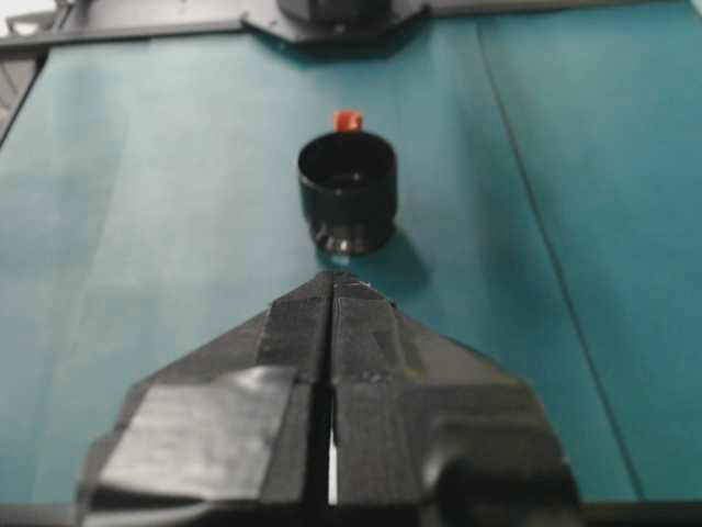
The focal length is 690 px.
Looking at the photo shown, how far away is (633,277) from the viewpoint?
1.568 feet

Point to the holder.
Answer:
(348,190)

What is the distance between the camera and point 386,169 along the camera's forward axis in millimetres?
501

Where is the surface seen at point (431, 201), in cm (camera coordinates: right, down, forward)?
(5.2, -7.4, 54.0)

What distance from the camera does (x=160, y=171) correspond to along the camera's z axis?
1.906 ft

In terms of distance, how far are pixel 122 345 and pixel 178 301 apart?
0.160 feet

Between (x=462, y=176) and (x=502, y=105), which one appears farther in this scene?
(x=502, y=105)

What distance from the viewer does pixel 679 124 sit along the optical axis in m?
0.599

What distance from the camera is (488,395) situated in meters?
0.064

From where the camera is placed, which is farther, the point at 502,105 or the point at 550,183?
the point at 502,105

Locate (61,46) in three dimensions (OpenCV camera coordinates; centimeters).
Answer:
(-33.1, -27.2, 74.2)

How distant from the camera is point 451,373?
0.070 m

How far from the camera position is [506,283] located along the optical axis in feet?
1.568

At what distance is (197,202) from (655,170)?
37.3 centimetres

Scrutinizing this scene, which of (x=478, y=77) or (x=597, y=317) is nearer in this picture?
(x=597, y=317)

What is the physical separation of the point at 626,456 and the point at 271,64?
51.4 cm

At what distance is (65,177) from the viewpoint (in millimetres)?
582

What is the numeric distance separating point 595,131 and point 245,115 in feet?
1.033
